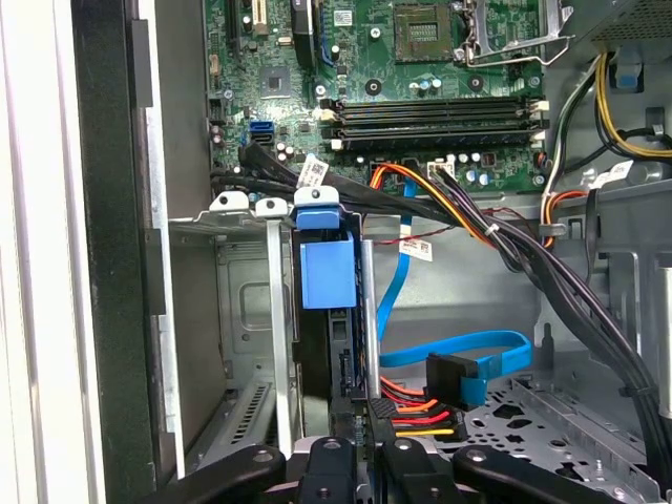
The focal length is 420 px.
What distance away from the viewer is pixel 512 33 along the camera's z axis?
30.3cm

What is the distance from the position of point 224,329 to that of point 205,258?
62 mm

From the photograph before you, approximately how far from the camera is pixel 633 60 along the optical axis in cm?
31.3

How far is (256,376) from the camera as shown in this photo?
0.315 meters

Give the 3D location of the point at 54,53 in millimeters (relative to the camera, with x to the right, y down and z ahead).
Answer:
(-217, -159, 318)

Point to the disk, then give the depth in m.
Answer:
(328, 273), 0.165 m

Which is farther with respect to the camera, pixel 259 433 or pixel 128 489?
pixel 259 433

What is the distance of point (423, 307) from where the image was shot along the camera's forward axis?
0.328 metres

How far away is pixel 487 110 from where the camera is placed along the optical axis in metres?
0.298

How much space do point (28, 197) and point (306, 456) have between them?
328 mm

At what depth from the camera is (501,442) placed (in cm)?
23.8

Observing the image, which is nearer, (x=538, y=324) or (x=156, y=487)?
(x=156, y=487)

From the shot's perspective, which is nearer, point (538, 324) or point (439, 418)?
point (439, 418)

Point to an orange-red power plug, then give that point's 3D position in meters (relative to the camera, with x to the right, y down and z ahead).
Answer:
(415, 413), at (0.034, 0.065, 0.174)

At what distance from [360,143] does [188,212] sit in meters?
0.125

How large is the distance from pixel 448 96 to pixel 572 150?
105 millimetres

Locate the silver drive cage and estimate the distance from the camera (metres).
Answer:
(278, 326), 0.168 metres

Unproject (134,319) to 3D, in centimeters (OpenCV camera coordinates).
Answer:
(-7.1, 2.2, 14.8)

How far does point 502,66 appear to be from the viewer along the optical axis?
0.999 ft

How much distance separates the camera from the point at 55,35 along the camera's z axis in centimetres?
31.8
